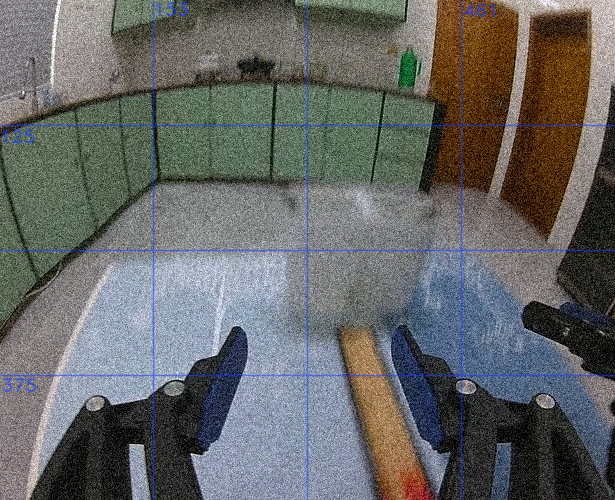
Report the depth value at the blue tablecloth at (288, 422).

About 20.1 cm.

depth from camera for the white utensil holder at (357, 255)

About 26.8 cm.

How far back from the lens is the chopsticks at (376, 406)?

About 21.1 cm.

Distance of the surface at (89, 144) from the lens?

About 115.9 cm.

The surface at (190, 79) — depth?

About 212.0 cm.

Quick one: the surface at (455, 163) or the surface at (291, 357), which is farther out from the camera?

The surface at (455, 163).

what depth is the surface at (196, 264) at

About 36.6 cm.

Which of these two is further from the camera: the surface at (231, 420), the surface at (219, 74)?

The surface at (219, 74).

